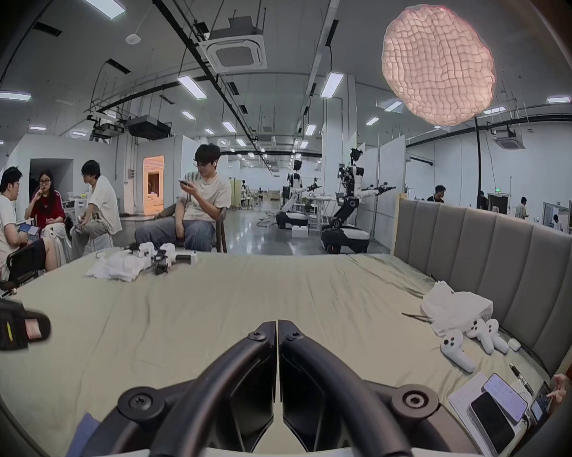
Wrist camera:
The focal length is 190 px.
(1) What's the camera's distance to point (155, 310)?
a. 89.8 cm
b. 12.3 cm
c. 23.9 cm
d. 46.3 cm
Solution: d
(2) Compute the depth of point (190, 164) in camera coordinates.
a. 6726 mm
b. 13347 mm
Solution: a
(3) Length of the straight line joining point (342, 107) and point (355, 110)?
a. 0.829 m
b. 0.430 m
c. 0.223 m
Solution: b
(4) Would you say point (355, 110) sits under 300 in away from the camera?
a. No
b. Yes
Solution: b
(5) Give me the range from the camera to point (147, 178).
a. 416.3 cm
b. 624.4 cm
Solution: b
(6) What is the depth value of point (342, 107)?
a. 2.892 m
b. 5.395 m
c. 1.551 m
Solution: b
